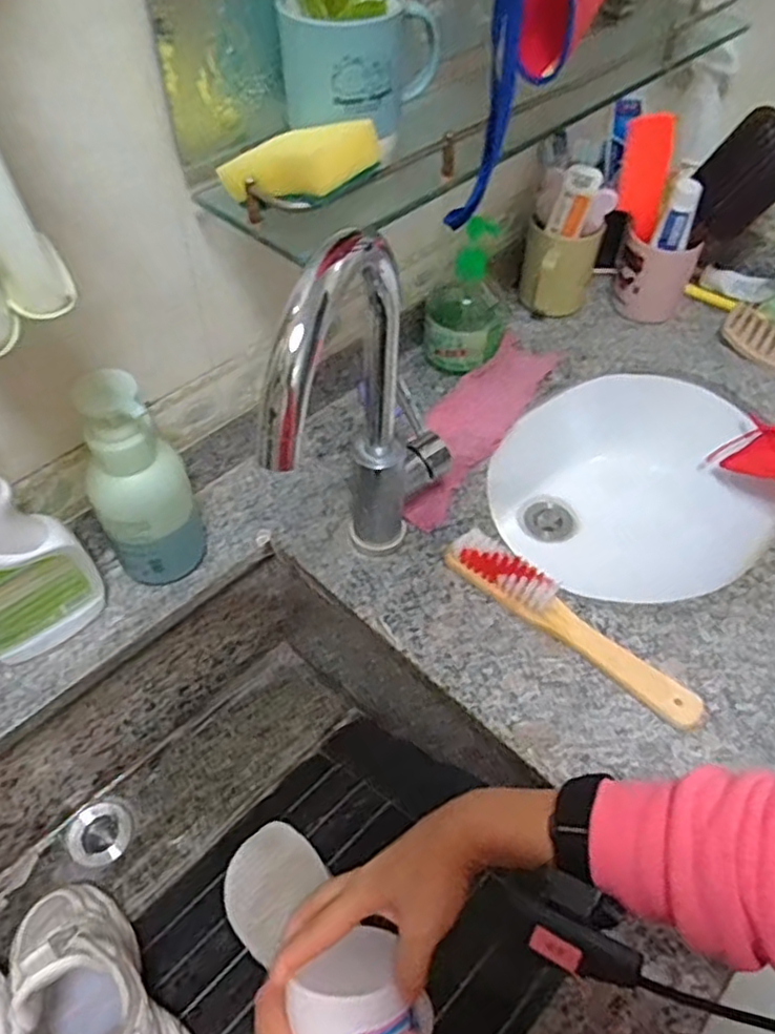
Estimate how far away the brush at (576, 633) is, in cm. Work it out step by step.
Edge pixels: (454, 541), (704, 719)
Real span parallel to the image plane ≈ 25.3 cm
Span in pixels = √((704 − 454)² + (719 − 541)²) = 307 px
Focal length ≈ 740 px
Depth = focal length × real span / span in pixels = 740 × 25.3 / 307 = 61.0 cm
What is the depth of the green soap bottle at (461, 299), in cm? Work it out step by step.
Edge pixels: (470, 219), (469, 372)
Real span parallel to the image plane ≈ 16.2 cm
Span in pixels = √((470 − 469)² + (372 − 219)²) = 153 px
Depth = focal length × real span / span in pixels = 740 × 16.2 / 153 = 78.4 cm
